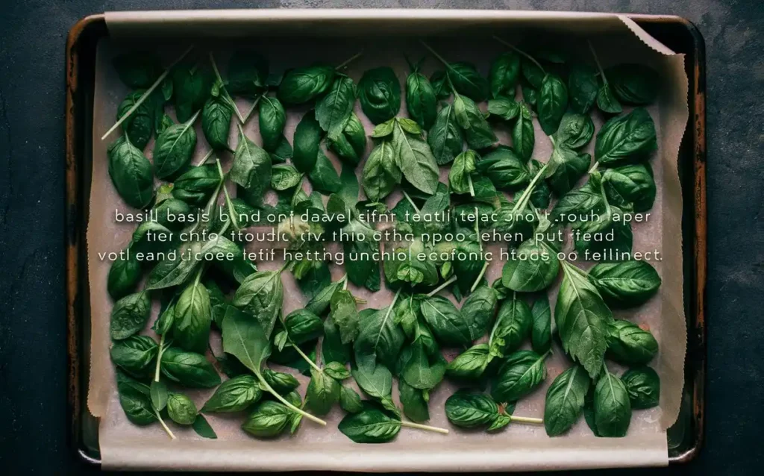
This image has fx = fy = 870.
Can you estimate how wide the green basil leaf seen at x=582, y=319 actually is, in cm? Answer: I'd estimate 4.0 cm.
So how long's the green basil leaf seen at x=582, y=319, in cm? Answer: 8.1 cm, roughly.
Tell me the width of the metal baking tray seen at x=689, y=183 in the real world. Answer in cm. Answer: Approximately 31.4 cm.
